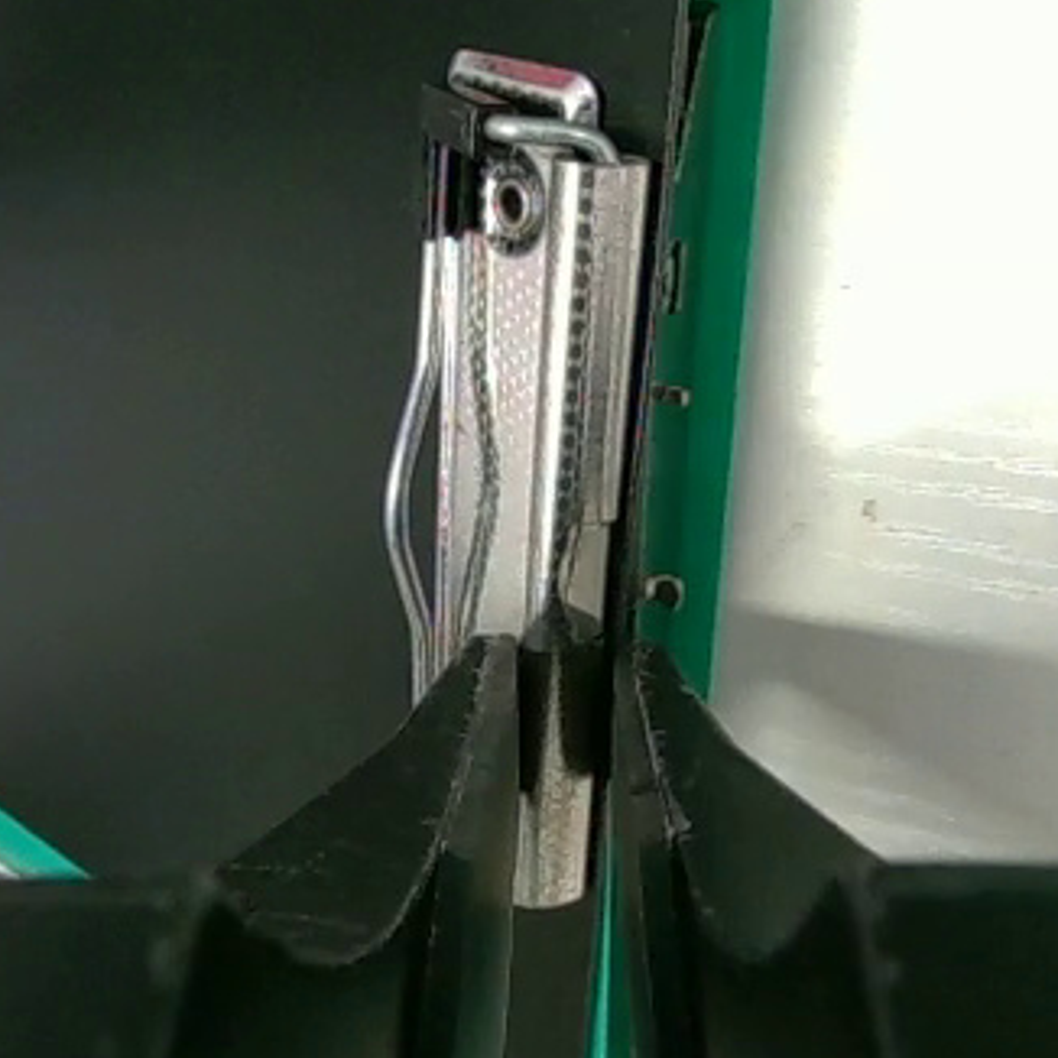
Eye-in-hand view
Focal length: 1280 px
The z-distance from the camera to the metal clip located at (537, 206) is 13 centimeters.
